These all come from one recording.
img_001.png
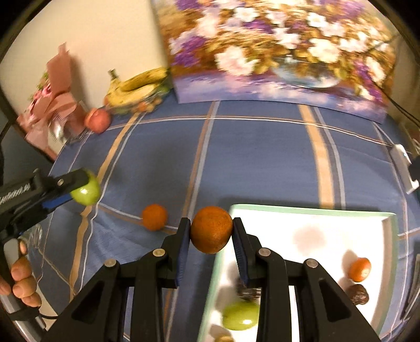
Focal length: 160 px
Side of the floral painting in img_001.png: right.
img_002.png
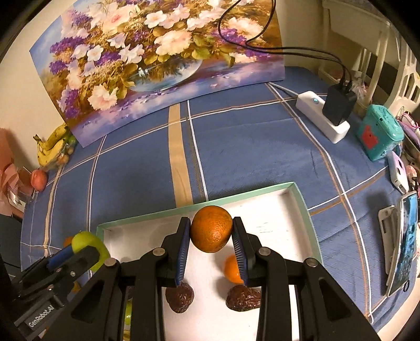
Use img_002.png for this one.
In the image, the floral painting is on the left.
